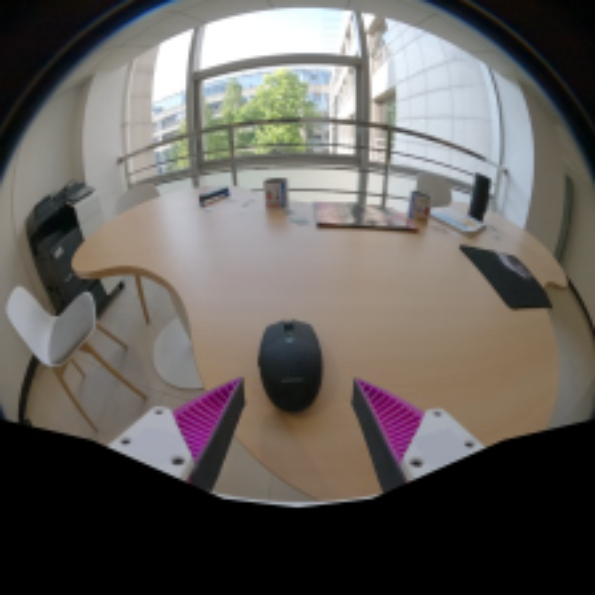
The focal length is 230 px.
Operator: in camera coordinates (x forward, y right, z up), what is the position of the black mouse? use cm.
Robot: (21.2, -0.7, -6.2)
